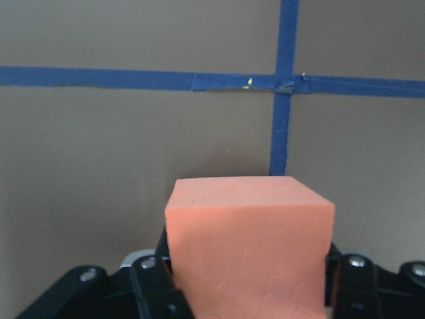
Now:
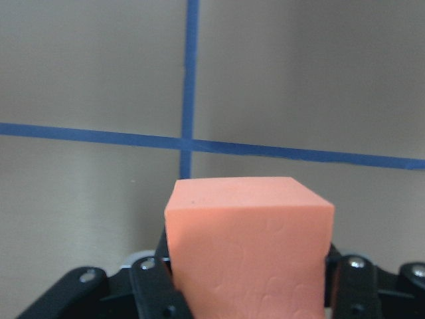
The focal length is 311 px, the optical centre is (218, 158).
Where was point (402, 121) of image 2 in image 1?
[181, 14]
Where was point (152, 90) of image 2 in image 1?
out of view
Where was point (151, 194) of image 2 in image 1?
out of view
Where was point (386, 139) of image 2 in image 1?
[158, 45]
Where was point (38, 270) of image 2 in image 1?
out of view
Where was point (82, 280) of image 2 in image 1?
on the gripper
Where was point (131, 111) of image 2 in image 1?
out of view
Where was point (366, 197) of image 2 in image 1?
[136, 142]
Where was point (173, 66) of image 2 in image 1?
out of view
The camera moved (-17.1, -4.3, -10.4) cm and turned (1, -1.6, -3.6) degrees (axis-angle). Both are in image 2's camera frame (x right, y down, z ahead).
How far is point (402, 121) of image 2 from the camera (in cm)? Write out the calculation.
In image 1: (181, 14)
Lens distortion: small
Without the rotation = (181, 14) rotated by (-1, 1.6, 3.6) degrees = (199, 19)
Parallax in x = 199 - 402 = -203 px
Pixels from centre = 199 - 218 = -19 px
Depth = (focal length * move right - pixels from centre * move ahead) / parallax = (311 * (-17.1) - (-19) * (-10.4)) / (-203) = (-5318.1 - 197.6) / (-203) = -5515.7 / (-203) = 27.2 cm
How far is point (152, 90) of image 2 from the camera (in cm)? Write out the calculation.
In image 1: out of view, so can't triangulate
Depth: about 25.6 cm
